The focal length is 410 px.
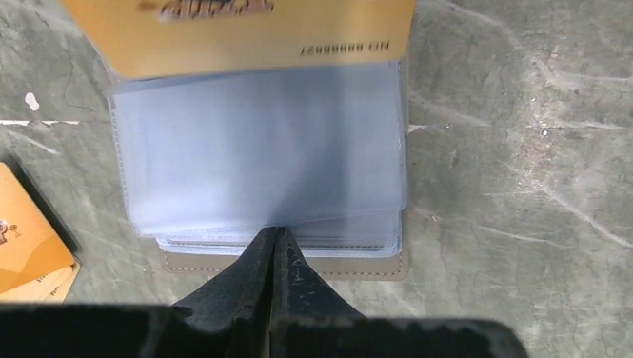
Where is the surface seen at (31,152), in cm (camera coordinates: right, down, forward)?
(-12.3, -1.1, 17.0)

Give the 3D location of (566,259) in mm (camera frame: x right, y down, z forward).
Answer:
(88, 29, 149)

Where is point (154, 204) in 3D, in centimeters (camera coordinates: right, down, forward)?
(-5.8, 0.9, 14.3)

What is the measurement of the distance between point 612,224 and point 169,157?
5.92 inches

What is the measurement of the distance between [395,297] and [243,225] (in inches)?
2.74

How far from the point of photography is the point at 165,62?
4.49 inches

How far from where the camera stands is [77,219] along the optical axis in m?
0.18

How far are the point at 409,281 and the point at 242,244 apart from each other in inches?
2.64

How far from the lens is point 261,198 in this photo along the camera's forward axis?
0.14m

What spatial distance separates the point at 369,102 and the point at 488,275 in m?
0.08

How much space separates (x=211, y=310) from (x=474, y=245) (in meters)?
0.11

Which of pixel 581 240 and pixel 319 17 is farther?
pixel 581 240

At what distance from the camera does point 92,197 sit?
0.17 m

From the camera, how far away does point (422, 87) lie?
0.442ft

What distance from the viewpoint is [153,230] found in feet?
0.49

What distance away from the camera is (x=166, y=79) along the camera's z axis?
0.13 m

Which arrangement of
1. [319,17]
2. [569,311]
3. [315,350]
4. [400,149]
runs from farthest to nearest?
1. [569,311]
2. [400,149]
3. [319,17]
4. [315,350]

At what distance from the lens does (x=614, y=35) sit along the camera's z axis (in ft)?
0.40

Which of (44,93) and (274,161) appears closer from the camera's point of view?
(274,161)

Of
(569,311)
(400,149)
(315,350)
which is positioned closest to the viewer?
(315,350)

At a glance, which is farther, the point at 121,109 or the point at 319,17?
the point at 121,109

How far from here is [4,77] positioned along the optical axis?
158 millimetres

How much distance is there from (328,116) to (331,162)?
0.01m
